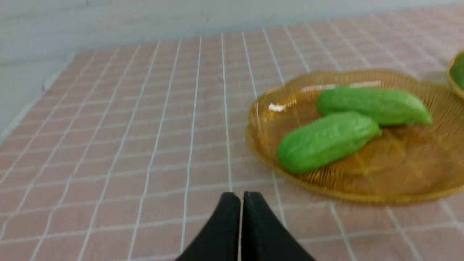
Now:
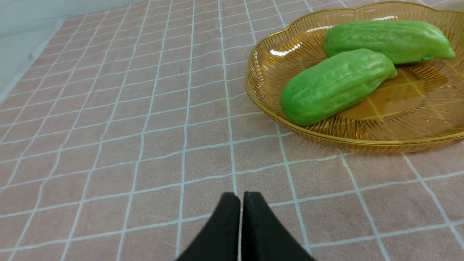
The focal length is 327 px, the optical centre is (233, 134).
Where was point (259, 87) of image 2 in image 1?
[258, 136]
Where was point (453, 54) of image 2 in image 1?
[430, 121]
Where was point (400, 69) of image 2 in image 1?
[384, 129]
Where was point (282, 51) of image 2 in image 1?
[279, 105]
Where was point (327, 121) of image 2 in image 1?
[319, 171]
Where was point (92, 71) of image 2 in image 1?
[101, 106]
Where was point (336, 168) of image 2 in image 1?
[325, 214]
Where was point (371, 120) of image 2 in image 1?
[357, 174]
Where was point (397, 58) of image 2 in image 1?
[382, 120]
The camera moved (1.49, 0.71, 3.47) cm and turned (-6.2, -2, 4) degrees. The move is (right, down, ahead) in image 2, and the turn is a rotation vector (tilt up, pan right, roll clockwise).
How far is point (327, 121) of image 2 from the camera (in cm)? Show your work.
Match in image 1: (319, 171)
Lens distortion: small
With the camera's turn undone = (319, 171) rotated by (6.2, 2, -4) degrees = (332, 129)
Disparity in y = 129 - 121 = 8 px, too small to triangulate
Depth ~ 31.8 cm
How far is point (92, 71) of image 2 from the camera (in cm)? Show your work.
Match in image 1: (101, 106)
Lens distortion: small
With the camera's turn undone = (101, 106) rotated by (6.2, 2, -4) degrees = (110, 79)
Disparity in x = 110 - 92 = 18 px
Pixels from centre = 110 - 233 = -123 px
Depth = (focal length * move right - pixels from centre * move ahead) / disparity = (327 * 1.49 - (-123) * 3.47) / 18 = (487.23 - (-426.81)) / 18 = 914.04 / 18 = 50.8 cm
